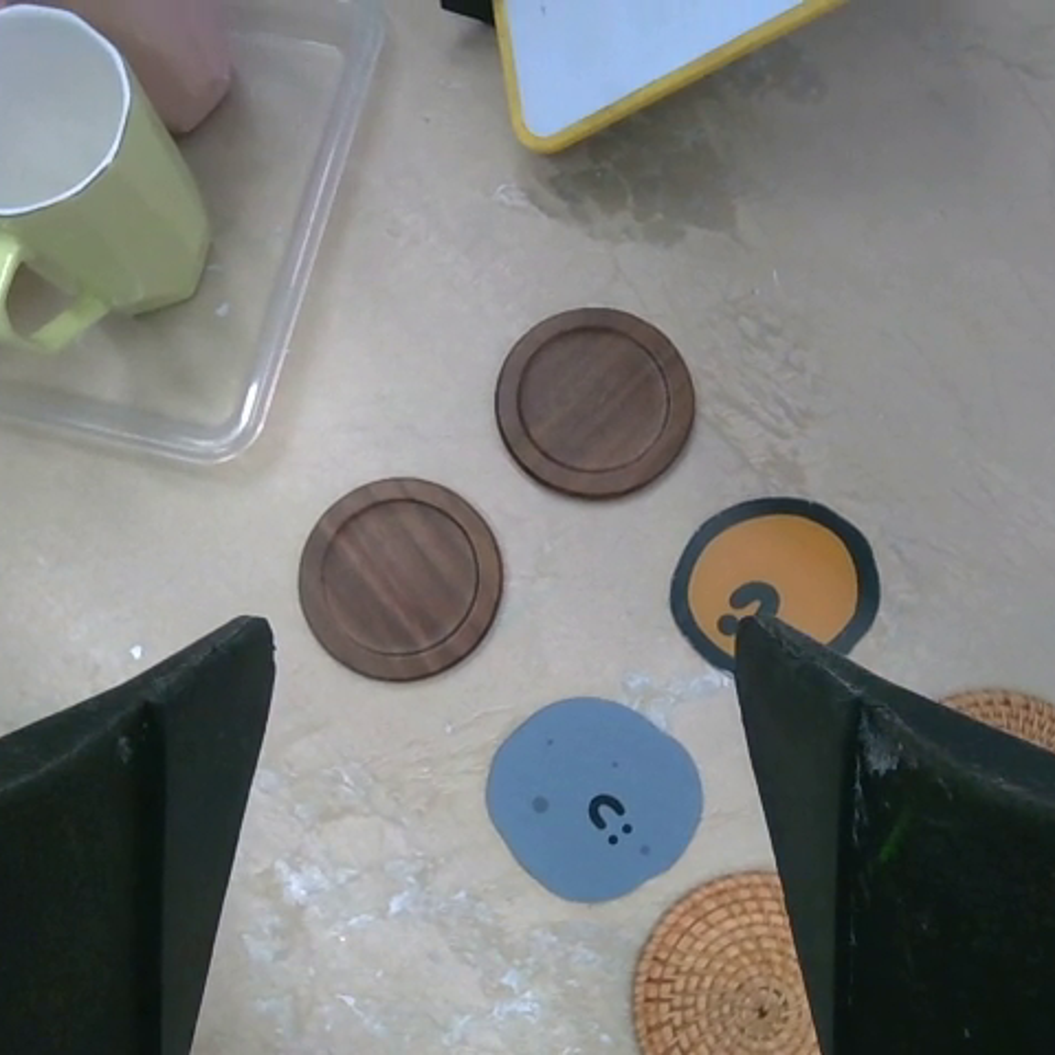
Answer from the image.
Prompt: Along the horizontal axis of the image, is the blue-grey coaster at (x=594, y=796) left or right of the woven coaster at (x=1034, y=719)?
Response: Left

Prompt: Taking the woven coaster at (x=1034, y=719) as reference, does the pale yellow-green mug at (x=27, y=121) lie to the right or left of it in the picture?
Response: Left

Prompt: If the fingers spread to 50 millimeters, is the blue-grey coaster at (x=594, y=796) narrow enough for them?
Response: No

